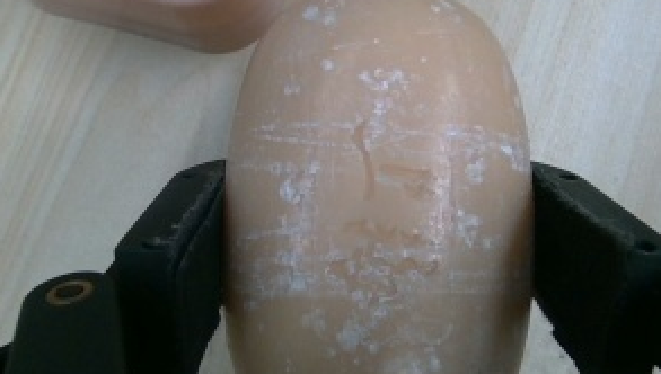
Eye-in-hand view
camera range to the peach-coloured oval soap bar at (382,210): 0.074 m
the surface at (201,84) depth from viewpoint: 0.147 m
direct distance the peach-coloured oval soap bar at (382,210)–the surface at (174,7): 0.081 m
farther target (the surface at (95,43), the surface at (174,7)): the surface at (95,43)
depth reading for the surface at (549,149): 0.145 m
3D dist the surface at (201,84) to the surface at (269,206): 0.082 m
